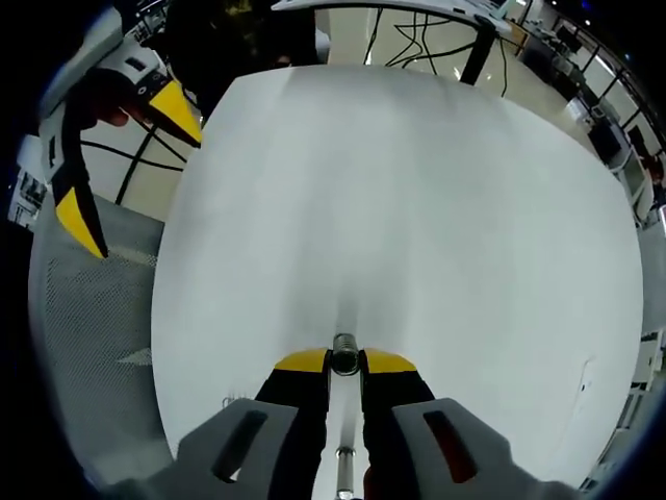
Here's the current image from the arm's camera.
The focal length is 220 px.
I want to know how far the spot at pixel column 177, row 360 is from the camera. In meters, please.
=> 0.156
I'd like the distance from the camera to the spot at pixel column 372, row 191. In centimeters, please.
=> 19.0
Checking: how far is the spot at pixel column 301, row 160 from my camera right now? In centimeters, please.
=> 20.0
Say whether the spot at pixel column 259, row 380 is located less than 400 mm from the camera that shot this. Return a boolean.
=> True
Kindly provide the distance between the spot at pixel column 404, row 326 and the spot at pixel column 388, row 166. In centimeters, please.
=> 14.6
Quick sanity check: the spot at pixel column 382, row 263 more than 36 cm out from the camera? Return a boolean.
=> False
